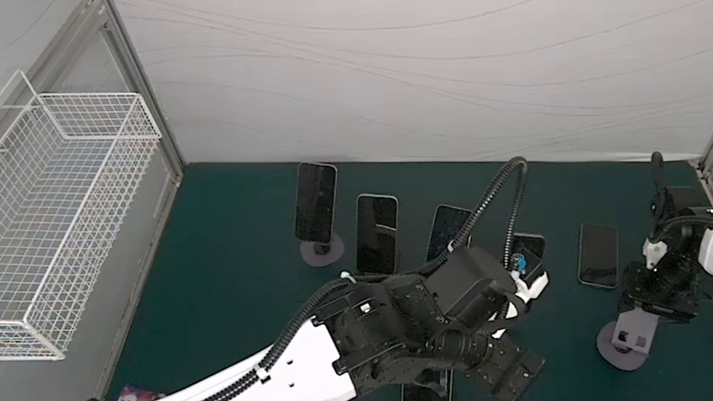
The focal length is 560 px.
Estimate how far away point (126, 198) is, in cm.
74.0
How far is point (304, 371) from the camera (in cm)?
43.6
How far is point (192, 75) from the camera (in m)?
1.08
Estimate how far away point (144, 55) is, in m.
1.05
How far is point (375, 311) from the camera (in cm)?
46.6
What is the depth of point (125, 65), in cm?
103.2
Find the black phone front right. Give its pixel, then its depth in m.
(599, 244), 1.103 m
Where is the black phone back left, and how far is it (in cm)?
(317, 223), 102.8 cm
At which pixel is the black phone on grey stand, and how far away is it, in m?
(454, 220), 0.974 m
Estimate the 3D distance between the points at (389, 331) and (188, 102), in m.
0.87
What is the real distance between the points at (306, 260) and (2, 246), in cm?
48.9
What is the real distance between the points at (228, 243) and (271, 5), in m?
0.46
